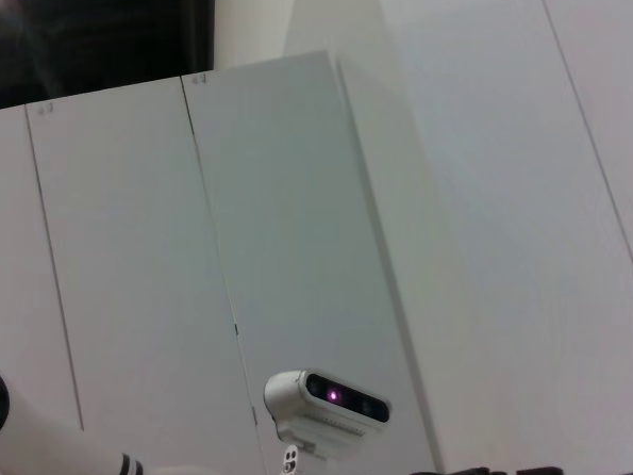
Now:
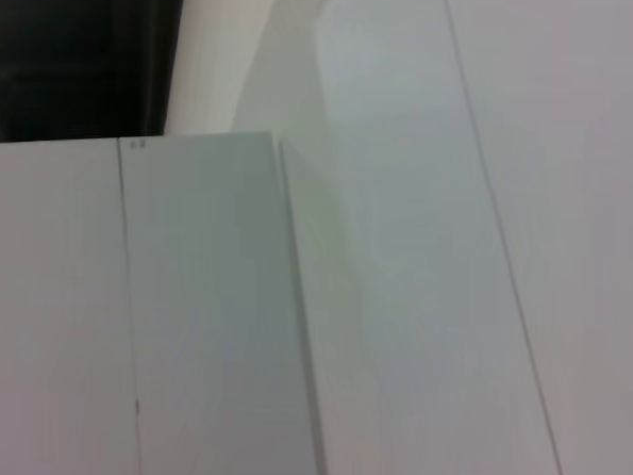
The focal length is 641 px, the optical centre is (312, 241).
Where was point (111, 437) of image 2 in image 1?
[214, 354]
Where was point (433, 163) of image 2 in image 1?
[503, 52]
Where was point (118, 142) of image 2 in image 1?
[181, 80]
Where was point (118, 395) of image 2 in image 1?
[216, 316]
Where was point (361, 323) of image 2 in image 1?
[439, 224]
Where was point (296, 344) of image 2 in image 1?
[374, 256]
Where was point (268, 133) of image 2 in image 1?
[324, 52]
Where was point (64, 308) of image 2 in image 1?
[156, 242]
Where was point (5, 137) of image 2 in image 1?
[65, 95]
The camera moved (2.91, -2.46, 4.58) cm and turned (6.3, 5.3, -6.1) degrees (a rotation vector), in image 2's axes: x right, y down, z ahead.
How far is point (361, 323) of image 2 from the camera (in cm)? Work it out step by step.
Match in image 1: (439, 224)
Lens distortion: small
With the camera's turn undone = (439, 224) rotated by (-6.3, -5.3, 6.1) degrees = (376, 305)
Disparity in y = 305 - 323 = -18 px
Pixels from centre = 305 - 241 = 64 px
Depth = (focal length × move down - pixels from centre × move ahead) / disparity = (641 × (-2.46) - 64 × 4.58) / (-18) = (-1576.86 - 293.12) / (-18) = -1869.98 / (-18) = 103.9 cm
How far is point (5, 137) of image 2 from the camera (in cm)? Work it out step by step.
Match in image 1: (65, 95)
Lens distortion: small
With the camera's turn undone = (65, 95) rotated by (-6.3, -5.3, 6.1) degrees = (14, 134)
Disparity in x = 14 - 5 = 9 px, too small to triangulate
Estimated depth ≈ 437.1 cm
